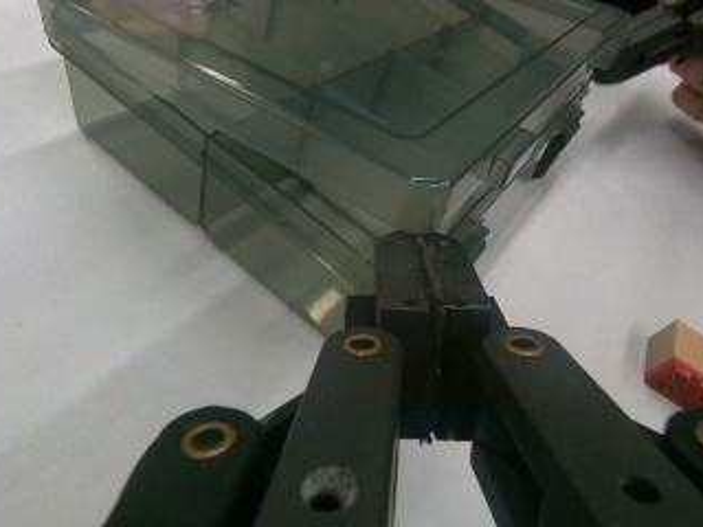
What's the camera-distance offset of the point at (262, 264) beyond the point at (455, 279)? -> 0.061 m
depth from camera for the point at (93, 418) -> 0.116 m
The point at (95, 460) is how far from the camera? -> 0.111 m
